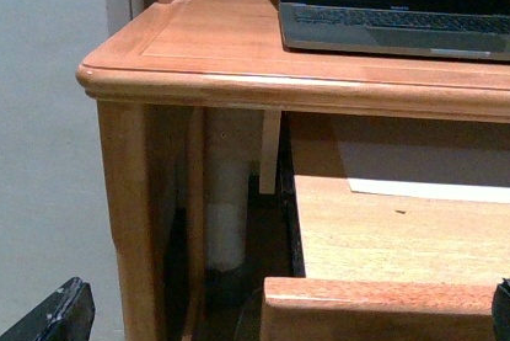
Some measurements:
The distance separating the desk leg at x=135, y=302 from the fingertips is 416 millimetres.
